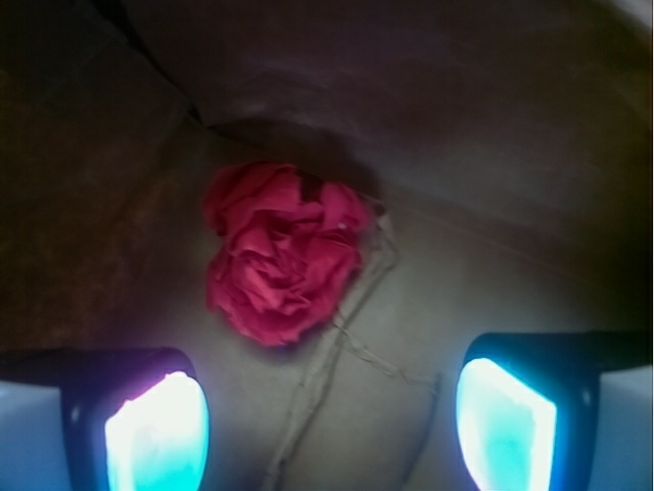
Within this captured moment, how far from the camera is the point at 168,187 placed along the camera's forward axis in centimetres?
15.3

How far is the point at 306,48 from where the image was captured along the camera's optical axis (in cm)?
10.1

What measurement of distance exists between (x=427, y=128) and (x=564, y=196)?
56mm

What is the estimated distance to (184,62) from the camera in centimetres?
11.7

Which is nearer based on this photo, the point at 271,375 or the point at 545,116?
the point at 545,116

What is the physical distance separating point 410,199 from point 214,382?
11.4cm

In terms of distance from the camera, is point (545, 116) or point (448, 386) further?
point (448, 386)

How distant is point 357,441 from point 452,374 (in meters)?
0.047

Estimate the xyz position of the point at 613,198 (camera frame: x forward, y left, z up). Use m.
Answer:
(0.106, -0.103, 0.018)

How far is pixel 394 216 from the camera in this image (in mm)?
145

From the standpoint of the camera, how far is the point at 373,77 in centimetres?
10.5

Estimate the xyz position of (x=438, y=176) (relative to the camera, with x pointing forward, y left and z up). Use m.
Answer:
(0.132, -0.051, 0.029)

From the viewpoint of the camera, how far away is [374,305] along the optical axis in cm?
14.2

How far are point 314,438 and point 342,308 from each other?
0.178ft

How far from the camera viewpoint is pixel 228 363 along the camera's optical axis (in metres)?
0.143

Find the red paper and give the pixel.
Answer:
[281, 251]

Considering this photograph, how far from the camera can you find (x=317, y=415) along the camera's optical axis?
0.451 ft
